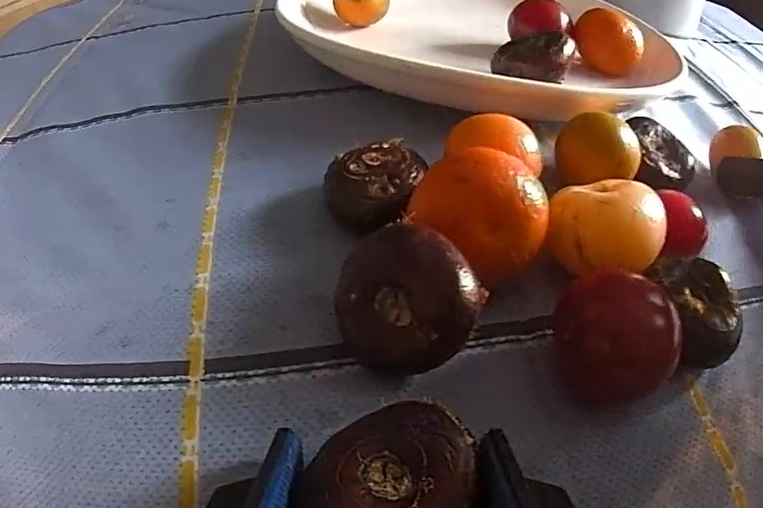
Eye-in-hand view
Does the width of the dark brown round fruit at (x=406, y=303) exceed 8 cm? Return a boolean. False
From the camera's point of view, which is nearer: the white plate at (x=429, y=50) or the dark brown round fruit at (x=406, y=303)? I'd say the dark brown round fruit.
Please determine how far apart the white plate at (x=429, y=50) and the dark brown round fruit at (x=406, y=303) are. Estimated: 0.221 m.
